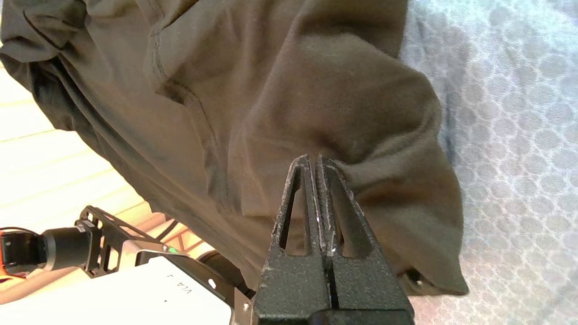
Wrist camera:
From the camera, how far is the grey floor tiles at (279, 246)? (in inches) not in the image
